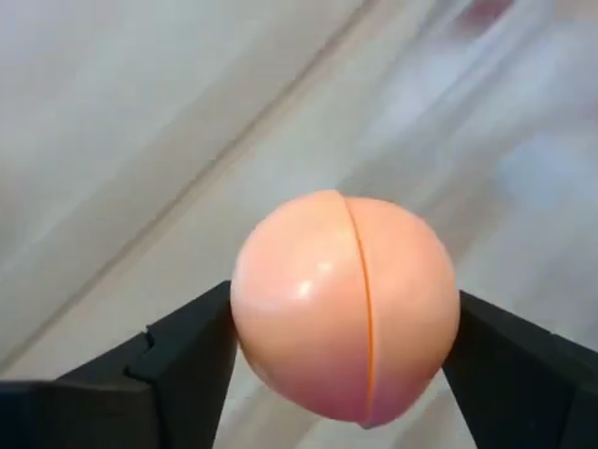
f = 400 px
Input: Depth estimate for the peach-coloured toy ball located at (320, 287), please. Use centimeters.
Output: roughly 7.6 centimeters
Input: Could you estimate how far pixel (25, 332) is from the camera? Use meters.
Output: roughly 0.200 meters
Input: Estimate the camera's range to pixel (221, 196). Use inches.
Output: roughly 8.7 inches
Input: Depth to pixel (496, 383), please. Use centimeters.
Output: roughly 7.6 centimeters
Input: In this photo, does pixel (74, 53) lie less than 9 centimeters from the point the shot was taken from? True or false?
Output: false
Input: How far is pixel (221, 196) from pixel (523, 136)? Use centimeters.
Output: roughly 20.0 centimeters
